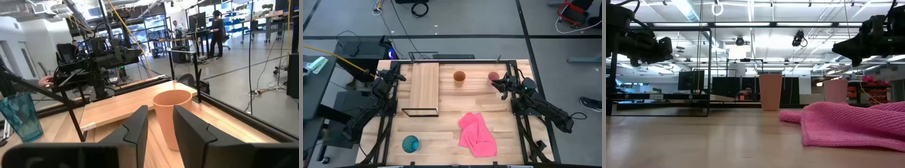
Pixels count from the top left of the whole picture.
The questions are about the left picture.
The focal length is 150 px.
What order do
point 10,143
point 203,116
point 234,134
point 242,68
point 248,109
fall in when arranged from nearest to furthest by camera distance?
point 234,134, point 203,116, point 10,143, point 248,109, point 242,68

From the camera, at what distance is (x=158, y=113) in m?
0.315

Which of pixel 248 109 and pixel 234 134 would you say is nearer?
pixel 234 134

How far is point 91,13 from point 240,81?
14.176 feet

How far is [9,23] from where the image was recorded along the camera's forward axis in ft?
14.208

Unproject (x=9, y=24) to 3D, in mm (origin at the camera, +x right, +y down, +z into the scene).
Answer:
(-4007, -1746, 4332)

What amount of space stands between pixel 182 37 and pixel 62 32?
378.5 cm

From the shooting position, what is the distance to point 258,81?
9.056 ft

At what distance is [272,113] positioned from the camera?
71.41 inches

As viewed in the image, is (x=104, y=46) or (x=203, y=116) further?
(x=104, y=46)

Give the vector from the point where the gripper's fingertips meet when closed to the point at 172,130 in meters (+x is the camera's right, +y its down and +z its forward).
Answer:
(0.038, 0.074, 0.205)

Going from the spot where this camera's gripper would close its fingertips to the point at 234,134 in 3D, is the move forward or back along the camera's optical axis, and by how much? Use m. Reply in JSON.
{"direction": "forward", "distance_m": 0.249}

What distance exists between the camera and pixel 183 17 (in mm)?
4887

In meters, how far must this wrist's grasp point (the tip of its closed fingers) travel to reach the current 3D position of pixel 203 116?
0.389

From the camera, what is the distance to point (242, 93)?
8.002 ft

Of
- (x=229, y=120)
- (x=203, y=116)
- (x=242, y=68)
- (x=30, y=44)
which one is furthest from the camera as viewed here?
(x=30, y=44)

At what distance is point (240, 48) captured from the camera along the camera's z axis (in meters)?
5.284

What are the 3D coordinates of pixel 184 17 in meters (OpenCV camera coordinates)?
(1.164, -2.217, 4.881)

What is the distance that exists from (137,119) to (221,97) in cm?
270.3

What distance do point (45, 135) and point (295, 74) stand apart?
2607 millimetres

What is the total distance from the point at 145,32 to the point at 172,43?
961mm

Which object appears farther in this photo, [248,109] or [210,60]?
[210,60]

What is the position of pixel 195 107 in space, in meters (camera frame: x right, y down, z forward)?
(0.158, 0.074, 0.517)

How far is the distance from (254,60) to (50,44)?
596.3 centimetres

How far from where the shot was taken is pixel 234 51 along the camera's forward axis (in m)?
5.286

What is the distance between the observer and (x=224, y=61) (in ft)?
14.878

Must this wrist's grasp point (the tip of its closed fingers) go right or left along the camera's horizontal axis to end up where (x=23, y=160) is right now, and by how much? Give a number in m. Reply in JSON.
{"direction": "left", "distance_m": 0.040}
